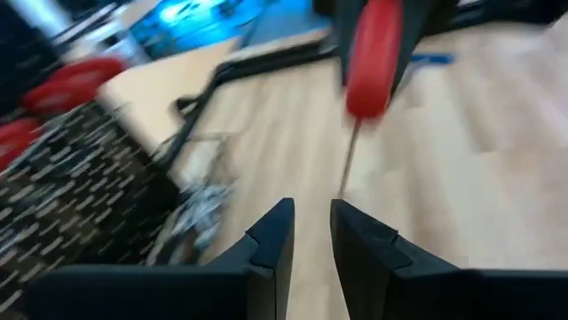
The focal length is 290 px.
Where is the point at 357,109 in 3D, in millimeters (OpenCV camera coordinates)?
(30, -22, 122)

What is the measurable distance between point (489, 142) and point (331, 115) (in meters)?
0.238

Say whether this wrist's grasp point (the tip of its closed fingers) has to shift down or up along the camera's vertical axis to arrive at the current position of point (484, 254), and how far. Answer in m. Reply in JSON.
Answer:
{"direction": "down", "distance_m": 0.071}

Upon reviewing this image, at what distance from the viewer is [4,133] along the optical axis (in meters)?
0.212

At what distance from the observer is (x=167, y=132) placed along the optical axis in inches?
26.60

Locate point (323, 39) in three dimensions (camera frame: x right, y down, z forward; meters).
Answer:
(0.087, -0.292, 0.680)

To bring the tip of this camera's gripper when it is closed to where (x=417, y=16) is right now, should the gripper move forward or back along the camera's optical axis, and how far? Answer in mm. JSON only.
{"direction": "forward", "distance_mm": 34}

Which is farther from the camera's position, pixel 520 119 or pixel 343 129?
pixel 343 129

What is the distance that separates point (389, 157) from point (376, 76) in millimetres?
302

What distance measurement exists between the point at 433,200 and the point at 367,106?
26.4 centimetres

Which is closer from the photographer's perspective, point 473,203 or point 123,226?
point 473,203

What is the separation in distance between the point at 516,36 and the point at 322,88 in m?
0.342

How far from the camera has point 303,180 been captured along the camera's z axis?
42.2 centimetres

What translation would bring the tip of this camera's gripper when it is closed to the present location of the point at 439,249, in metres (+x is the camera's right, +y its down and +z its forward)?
(0.148, 0.070, 0.185)

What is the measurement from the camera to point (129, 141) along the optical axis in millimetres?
377

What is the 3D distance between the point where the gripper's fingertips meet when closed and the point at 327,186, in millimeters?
296

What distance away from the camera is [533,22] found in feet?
1.631

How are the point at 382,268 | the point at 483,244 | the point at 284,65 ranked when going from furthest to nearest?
the point at 284,65, the point at 483,244, the point at 382,268

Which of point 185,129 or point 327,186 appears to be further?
point 185,129

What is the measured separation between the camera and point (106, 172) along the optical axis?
0.345m

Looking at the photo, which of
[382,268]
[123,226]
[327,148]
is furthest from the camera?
[327,148]

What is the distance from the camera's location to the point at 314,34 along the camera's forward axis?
0.754m

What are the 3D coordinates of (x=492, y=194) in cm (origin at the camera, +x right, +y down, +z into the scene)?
(22.8, 3.5, 31.6)

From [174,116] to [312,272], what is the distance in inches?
21.38

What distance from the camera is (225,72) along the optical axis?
0.742 metres

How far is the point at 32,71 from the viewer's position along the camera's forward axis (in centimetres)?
28.4

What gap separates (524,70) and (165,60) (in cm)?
108.1
